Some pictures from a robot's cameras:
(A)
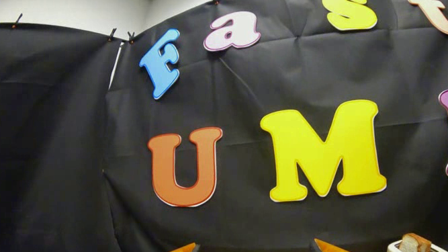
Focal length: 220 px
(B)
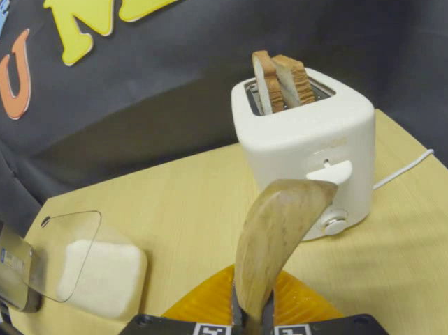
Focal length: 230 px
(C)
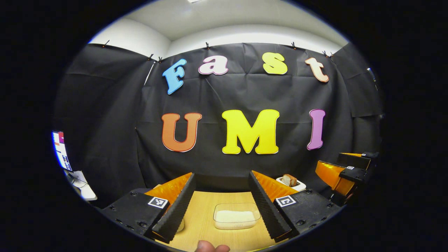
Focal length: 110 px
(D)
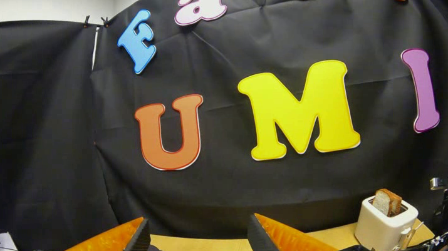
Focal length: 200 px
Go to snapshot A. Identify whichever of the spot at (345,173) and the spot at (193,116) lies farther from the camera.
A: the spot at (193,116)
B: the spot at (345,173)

A

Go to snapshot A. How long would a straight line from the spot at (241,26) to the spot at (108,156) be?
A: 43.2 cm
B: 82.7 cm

B

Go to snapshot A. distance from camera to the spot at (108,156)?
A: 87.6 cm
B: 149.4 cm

A

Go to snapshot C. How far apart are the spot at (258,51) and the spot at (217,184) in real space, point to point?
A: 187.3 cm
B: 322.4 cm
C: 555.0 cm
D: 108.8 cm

D

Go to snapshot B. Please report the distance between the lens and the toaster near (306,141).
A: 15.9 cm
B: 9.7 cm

A

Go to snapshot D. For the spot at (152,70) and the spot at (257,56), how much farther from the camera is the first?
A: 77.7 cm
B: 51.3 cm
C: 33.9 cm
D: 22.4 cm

D

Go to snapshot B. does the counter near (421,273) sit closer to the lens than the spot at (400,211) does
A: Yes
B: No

A

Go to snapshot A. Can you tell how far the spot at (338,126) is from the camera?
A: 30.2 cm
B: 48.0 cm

B

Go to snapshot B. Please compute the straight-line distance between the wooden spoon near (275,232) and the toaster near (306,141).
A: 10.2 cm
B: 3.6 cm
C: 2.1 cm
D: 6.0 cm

A

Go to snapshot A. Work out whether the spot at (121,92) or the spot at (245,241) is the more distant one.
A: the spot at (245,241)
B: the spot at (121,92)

B

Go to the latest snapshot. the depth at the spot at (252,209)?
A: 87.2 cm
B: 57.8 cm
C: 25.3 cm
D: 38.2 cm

B

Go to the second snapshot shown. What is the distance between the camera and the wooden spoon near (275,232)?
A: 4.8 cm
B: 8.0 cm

B

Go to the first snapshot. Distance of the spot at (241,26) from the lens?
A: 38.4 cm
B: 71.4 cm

B

